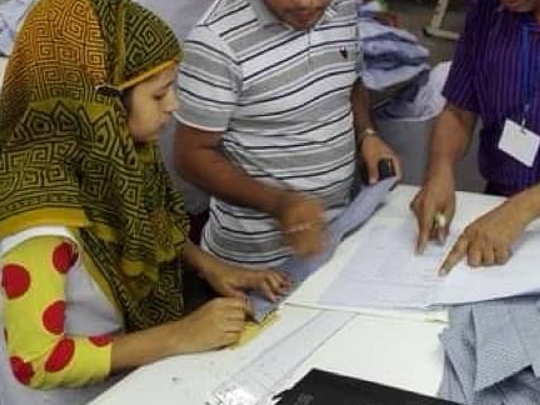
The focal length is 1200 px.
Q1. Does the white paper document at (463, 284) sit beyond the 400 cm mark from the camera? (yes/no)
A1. No

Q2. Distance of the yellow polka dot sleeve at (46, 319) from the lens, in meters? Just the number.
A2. 1.750

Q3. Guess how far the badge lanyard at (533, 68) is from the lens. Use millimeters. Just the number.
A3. 2229

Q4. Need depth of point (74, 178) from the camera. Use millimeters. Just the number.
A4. 1810

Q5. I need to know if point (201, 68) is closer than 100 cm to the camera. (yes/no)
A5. No

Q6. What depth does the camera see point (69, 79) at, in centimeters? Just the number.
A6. 178.5

